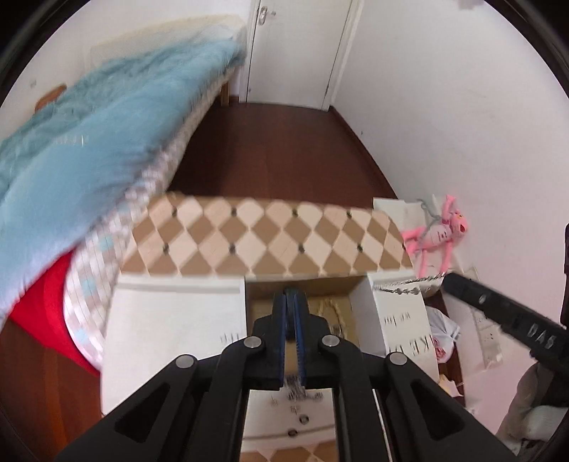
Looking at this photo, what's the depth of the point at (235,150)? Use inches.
About 50.9 inches
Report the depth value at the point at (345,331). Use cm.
About 30.8 centimeters
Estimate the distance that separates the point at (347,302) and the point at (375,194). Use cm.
About 110.9 centimeters
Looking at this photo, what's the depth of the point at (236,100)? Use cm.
About 180.5 centimeters
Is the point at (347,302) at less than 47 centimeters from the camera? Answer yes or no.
Yes
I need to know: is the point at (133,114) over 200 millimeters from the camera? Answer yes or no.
Yes
